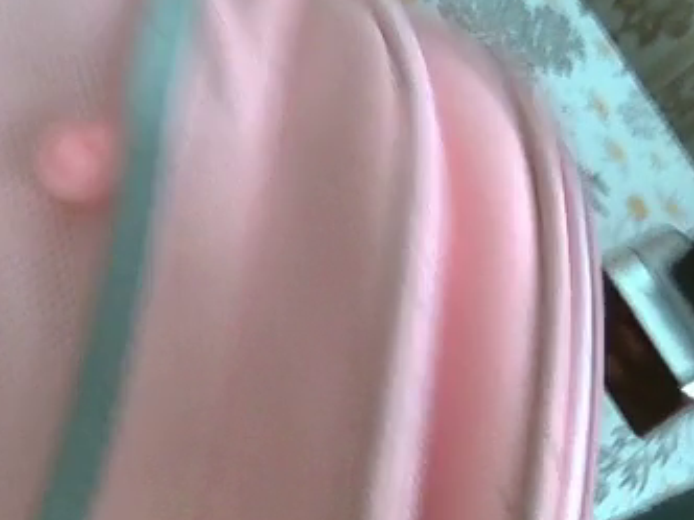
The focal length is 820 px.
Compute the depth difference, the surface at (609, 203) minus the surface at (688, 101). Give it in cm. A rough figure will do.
about -12 centimeters

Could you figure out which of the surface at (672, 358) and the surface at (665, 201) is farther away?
the surface at (665, 201)

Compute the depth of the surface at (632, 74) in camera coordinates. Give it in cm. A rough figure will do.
about 62 centimeters

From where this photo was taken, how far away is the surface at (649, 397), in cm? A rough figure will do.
about 19 centimeters

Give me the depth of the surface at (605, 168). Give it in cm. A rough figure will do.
about 55 centimeters

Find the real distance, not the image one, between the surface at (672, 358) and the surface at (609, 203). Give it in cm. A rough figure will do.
about 37 centimeters

